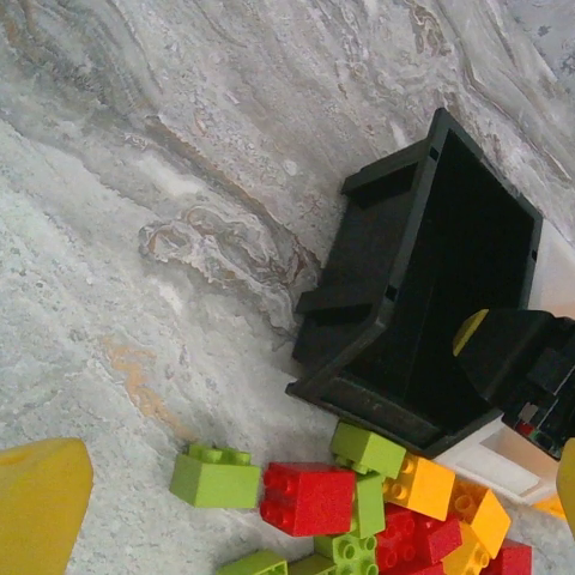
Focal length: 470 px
For the small red plastic brick @ column 307, row 502, the stationary target, which direction must the lime brick @ column 211, row 478 be moved horizontally in the image?
[1] right [2] left
1
I'm trying to figure out the layout here. Is the orange-yellow brick @ column 422, row 488 on the left or the right of the small red plastic brick @ column 307, row 502 in the photo?
[1] left [2] right
2
For grasp planning: is the width of the lime brick @ column 211, row 478 more than 0.01 m?
[1] Yes [2] No
1
